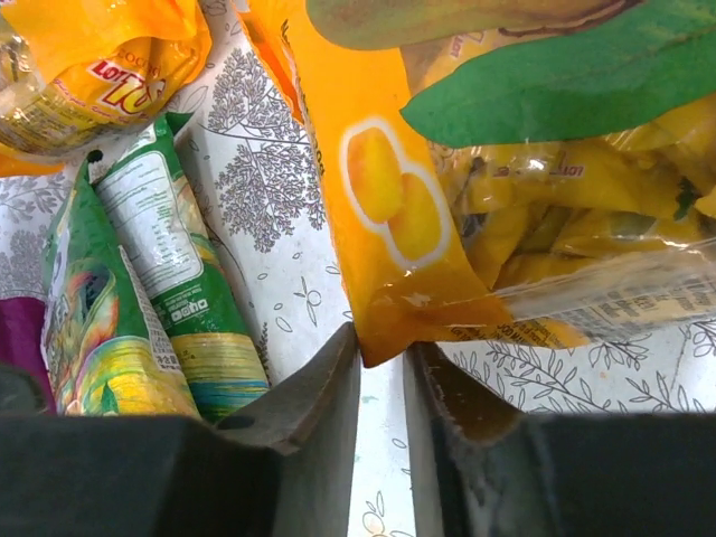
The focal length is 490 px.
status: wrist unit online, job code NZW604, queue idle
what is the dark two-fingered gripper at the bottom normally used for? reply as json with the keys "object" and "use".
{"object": "gripper", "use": "grasping and picking up objects"}

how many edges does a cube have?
a cube has 12 edges.

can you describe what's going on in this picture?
a dark gripper is holding the corner of a large packet of wrapped sweets. more packets, some green and some orange, lie on a white surface printed with leafy branches. there's also a bit of something purple at the left edge.

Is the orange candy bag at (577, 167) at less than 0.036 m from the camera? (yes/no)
No.

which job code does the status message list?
the job code listed is NZW604.

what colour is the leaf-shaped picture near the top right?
dark green

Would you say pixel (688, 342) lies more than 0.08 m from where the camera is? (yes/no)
Yes.

